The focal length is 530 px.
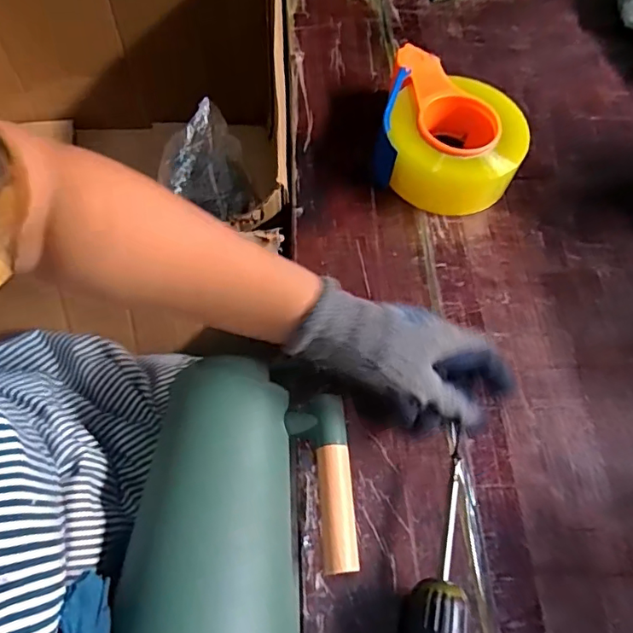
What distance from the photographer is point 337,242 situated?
0.505 m

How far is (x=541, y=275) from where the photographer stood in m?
0.501

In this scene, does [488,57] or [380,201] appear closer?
[380,201]

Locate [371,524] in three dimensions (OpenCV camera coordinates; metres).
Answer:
(0.041, 0.153, 0.389)

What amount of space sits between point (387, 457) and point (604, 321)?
248 mm

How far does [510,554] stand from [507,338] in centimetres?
17.8

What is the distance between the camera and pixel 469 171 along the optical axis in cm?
49.4

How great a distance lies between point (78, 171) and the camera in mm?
306

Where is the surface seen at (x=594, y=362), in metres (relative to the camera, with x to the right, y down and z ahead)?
(0.245, 0.041, 0.465)

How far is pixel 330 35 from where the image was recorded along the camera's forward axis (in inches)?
25.17

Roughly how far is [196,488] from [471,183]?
0.361 metres

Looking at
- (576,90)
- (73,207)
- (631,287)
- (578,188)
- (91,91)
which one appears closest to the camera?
(73,207)

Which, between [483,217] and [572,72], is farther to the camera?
[572,72]

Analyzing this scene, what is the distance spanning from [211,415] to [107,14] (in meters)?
0.733

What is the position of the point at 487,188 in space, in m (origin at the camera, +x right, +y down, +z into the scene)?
(0.162, -0.121, 0.499)

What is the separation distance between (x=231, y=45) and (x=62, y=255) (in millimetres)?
675

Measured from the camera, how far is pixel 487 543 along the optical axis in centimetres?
38.9

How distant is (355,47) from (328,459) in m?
0.508

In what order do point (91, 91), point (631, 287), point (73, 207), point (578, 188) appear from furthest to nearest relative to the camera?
point (91, 91), point (578, 188), point (631, 287), point (73, 207)

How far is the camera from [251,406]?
0.370 meters

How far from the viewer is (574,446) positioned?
0.426 m

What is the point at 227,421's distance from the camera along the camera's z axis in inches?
14.11

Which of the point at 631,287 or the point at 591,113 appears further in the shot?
the point at 591,113
